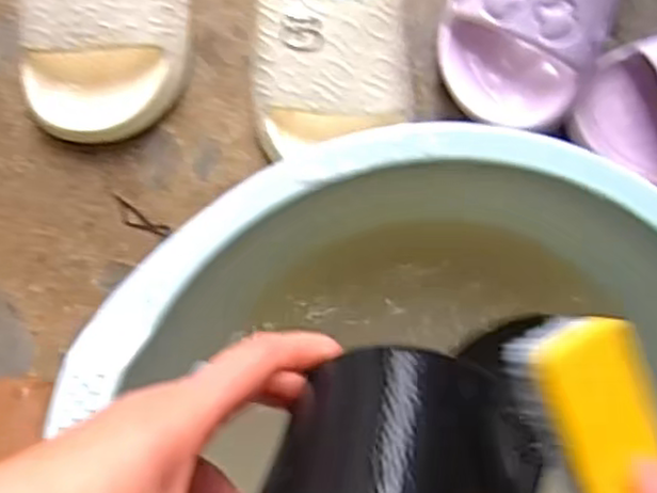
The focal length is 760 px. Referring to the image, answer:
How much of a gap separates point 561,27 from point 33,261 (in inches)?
14.78

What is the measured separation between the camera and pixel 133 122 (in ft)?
1.662

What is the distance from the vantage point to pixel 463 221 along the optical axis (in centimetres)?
46.8

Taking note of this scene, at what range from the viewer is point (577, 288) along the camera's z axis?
1.496ft

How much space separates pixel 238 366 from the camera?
27.2 centimetres

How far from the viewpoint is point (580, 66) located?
46.9cm

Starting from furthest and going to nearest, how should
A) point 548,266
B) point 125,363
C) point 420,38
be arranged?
point 420,38 > point 548,266 > point 125,363

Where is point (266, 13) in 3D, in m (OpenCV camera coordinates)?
(-0.038, -0.145, 0.471)

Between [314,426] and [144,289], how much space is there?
0.131 meters

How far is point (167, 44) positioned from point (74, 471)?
0.333 meters

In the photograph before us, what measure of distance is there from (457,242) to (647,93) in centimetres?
16.8

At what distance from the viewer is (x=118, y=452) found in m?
0.243

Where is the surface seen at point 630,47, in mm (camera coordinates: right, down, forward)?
(204, -134, 495)

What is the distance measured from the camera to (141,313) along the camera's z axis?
363 mm

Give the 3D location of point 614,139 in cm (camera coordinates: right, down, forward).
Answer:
(19.8, -7.4, 50.9)

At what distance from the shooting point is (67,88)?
49.6cm

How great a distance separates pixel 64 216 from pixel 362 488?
13.66 inches

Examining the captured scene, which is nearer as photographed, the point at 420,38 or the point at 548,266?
the point at 548,266

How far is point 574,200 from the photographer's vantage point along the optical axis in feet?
1.442

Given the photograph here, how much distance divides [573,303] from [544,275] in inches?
0.96

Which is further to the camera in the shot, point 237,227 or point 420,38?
point 420,38

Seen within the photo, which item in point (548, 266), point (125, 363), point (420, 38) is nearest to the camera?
point (125, 363)
